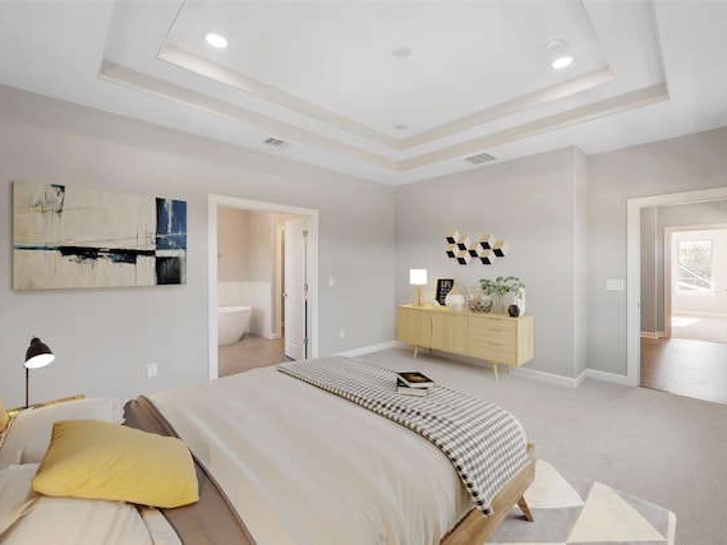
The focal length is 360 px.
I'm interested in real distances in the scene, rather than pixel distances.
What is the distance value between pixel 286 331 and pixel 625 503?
4.19m

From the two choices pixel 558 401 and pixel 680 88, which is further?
pixel 558 401

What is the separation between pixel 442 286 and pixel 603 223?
2.06 meters

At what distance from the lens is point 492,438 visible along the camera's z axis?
5.31 feet

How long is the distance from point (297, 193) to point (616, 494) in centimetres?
402

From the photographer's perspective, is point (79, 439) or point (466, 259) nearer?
point (79, 439)

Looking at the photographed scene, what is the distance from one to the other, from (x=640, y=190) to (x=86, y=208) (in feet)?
17.3

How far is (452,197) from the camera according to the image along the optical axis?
499 cm

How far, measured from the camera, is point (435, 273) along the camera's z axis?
5.22 meters

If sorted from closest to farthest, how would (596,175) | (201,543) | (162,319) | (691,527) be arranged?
1. (201,543)
2. (691,527)
3. (162,319)
4. (596,175)

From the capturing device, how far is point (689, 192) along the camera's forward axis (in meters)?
3.47

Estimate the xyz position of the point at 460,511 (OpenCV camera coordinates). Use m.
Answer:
(0.38, 0.94, 1.41)

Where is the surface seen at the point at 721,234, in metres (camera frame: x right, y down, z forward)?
(8.62, -0.92, 8.47)

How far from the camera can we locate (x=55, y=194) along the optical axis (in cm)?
288

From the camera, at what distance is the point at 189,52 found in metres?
2.65

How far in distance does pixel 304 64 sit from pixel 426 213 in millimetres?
3013

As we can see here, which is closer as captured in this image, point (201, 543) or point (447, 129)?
point (201, 543)

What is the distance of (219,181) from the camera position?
380 centimetres

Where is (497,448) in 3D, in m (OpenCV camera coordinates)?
(0.61, 0.79, 1.61)

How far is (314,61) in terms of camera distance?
2691 millimetres

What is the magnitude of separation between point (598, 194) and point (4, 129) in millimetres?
5488

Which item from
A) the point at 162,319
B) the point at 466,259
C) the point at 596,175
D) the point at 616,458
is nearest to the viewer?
the point at 616,458

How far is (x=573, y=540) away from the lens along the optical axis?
67.7 inches
